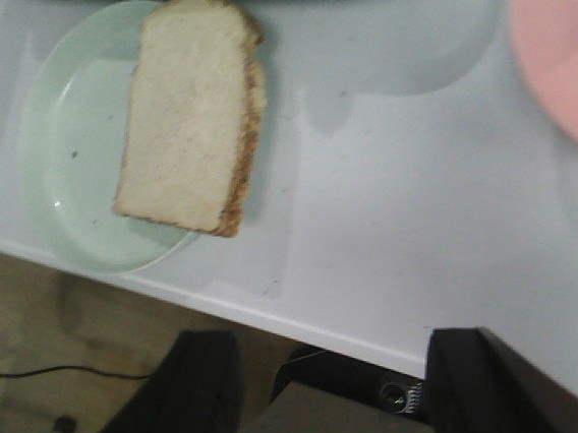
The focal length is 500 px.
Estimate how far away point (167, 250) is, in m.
0.322
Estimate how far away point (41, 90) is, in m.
0.368
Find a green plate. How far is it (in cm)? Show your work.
Position in the image: (71, 141)
Endpoints: (79, 25), (119, 271)
Size in pixels = sqrt((119 - 79)**2 + (271 - 25)**2) = 249 px
True size ~ 17.7 cm
Depth = focal length * true size / size in pixels = 500 * 17.7 / 249 = 35.5 cm
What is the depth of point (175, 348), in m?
0.105
